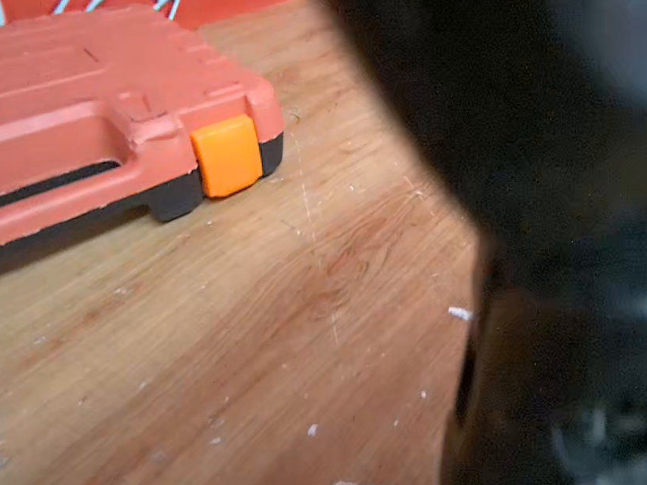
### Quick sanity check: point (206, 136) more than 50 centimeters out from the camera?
No.

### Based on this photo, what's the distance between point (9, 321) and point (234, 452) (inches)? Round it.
Around 5 inches.

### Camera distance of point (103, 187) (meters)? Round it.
Around 0.30 meters.

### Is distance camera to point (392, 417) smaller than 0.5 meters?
Yes.

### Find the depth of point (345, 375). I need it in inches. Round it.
Around 10 inches.

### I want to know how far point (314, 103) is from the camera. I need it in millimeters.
Around 442 millimeters.

